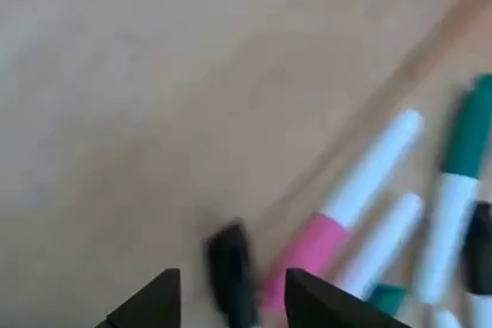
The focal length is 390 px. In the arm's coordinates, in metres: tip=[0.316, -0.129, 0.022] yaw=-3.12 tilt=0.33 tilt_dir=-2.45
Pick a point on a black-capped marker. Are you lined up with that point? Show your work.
Black-capped marker: at (241, 325)
Where the gripper would land: (203, 259)
Offset right in the picture ≈ 0.013 m
Offset up in the picture ≈ -0.023 m
Picture right, in the arm's axes = (cos(yaw), sin(yaw)) = (cos(-3.12), sin(-3.12)) = (-1.000, -0.022)
Picture up, in the arm's axes = (-sin(yaw), cos(yaw)) = (0.022, -1.000)
Move = offset right * picture right + offset up * picture up = 0.013 * (-1.000, -0.022) + (-0.023) * (0.022, -1.000) = (-0.014, 0.023) m
New position = tip + move = (0.316, -0.129) + (-0.014, 0.023) = (0.302, -0.106) m
Length of the move = sqrt((-0.014)^2 + 0.023^2) = 0.027 m
Lined up (within 0.02 m)? 0.027 >= 0.02, so no
